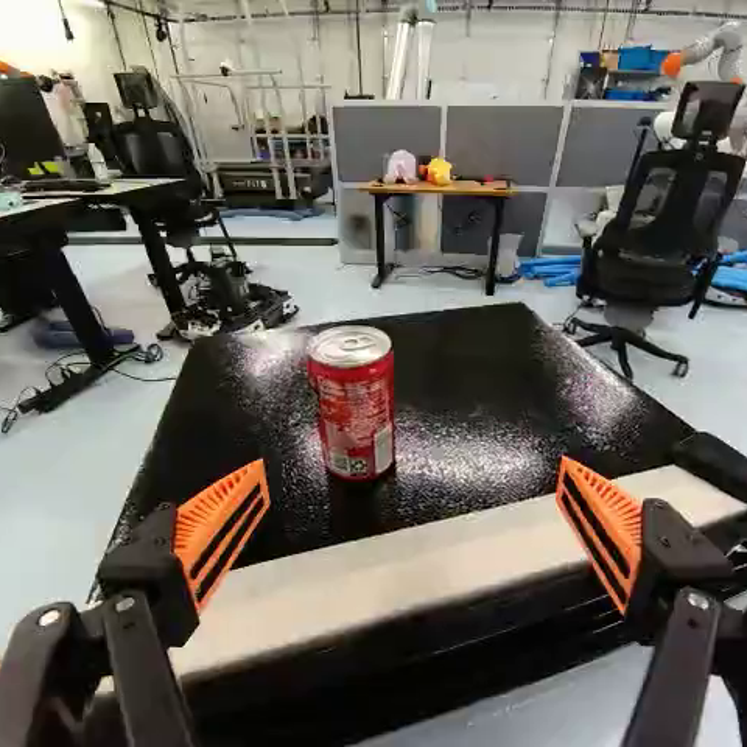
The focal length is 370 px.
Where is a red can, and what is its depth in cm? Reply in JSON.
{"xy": [352, 408], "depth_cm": 24.9}
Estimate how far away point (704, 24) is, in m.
5.732
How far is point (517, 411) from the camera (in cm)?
35.5
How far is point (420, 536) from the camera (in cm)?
24.3
